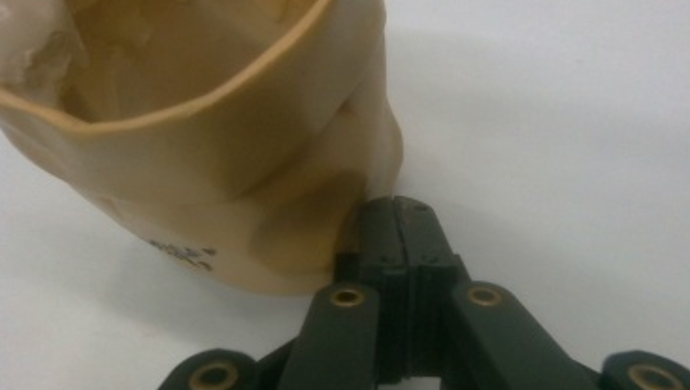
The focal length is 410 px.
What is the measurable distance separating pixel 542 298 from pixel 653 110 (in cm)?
7.5

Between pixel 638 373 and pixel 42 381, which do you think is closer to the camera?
pixel 638 373

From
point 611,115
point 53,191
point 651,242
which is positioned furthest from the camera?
point 53,191

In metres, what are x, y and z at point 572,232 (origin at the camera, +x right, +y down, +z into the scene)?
(0.064, 0.011, 0.113)

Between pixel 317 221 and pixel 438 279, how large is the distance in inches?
0.95

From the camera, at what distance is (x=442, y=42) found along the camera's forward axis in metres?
0.160

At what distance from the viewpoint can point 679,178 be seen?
0.115 m

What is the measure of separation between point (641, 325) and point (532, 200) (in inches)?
1.63

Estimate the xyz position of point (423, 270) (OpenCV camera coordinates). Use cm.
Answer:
(1.3, 1.3, 6.8)

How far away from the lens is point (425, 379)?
0.092 m

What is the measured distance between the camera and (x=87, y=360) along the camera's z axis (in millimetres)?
120

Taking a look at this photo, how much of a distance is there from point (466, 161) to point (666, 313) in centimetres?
6.6

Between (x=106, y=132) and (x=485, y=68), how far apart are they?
133 mm

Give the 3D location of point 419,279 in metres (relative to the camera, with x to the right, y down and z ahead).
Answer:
(0.013, 0.014, 0.069)

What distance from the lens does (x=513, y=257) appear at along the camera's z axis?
11.2cm

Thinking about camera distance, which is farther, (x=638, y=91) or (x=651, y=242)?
(x=638, y=91)

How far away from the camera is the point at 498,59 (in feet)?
0.494

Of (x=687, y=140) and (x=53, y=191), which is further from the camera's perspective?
(x=53, y=191)

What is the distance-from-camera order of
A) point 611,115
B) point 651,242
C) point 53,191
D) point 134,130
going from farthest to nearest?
point 53,191, point 611,115, point 651,242, point 134,130

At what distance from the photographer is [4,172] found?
6.54 inches

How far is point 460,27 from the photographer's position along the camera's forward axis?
16.2 cm

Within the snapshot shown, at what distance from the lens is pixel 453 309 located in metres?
0.064

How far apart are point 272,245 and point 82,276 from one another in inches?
3.77
